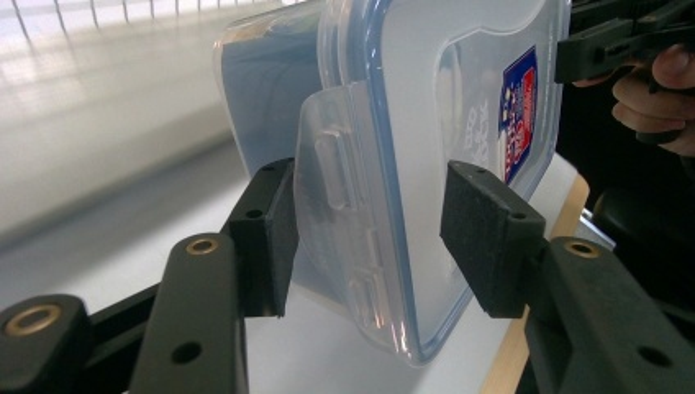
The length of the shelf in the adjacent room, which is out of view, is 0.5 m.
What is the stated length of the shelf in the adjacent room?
The stated length of the shelf is 0.5 m.
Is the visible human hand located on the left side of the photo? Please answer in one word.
No
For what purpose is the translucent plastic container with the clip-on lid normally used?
Storing food
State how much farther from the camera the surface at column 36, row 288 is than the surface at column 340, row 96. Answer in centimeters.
9.4 cm.
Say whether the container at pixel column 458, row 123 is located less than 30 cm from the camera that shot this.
Yes.
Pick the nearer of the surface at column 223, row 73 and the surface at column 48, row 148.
The surface at column 223, row 73.
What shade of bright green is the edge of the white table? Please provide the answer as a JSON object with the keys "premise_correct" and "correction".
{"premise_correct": false, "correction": "The edge of the white table is not green; it is a light brown, wood-like colour."}
